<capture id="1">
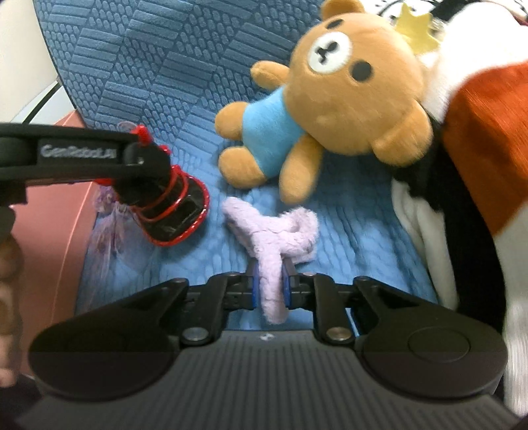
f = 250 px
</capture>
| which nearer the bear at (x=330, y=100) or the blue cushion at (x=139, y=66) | the bear |
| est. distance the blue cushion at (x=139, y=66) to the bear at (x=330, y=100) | 24.1cm |
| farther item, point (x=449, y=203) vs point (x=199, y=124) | point (x=199, y=124) |
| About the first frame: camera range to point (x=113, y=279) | 21.3cm |
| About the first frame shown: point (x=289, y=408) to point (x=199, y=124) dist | 32.1cm |
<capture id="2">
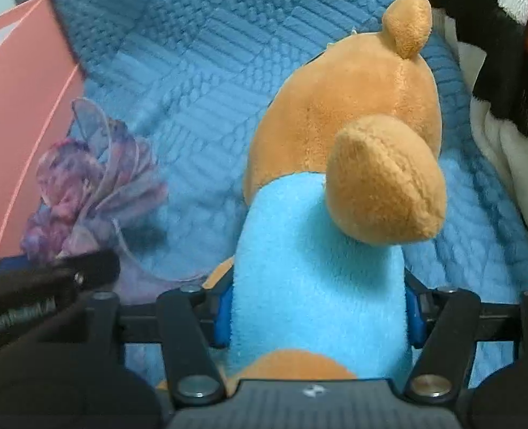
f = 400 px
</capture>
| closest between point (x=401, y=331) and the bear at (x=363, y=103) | point (x=401, y=331) |
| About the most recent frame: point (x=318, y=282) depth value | 10.0cm |
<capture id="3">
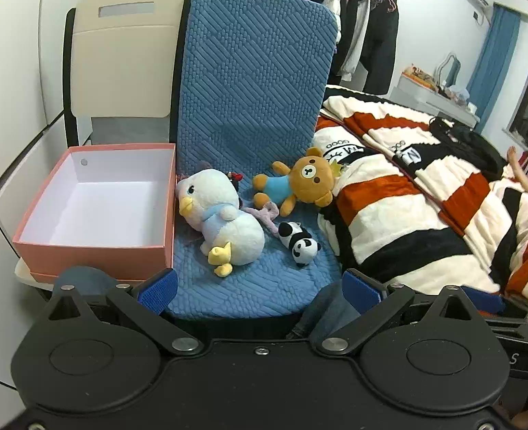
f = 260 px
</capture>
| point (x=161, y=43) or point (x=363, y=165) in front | point (x=161, y=43) |
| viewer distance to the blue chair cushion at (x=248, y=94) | 57.0cm |
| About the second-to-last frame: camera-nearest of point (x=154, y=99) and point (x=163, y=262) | point (x=163, y=262) |
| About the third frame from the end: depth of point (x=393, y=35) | 12.0cm |
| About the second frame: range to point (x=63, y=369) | 6.1cm |
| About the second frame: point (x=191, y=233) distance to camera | 27.0cm |
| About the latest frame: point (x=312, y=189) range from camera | 59.0cm |
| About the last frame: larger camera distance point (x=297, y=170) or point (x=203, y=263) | point (x=297, y=170) |
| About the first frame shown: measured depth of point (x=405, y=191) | 17.3cm |
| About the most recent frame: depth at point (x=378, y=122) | 75.7cm |
